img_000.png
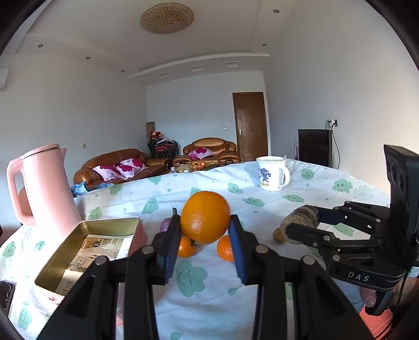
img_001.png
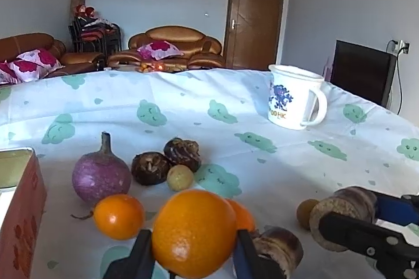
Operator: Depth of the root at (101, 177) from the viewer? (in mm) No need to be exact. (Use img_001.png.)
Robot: 207 mm
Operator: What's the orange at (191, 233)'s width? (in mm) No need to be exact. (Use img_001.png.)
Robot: 35 mm
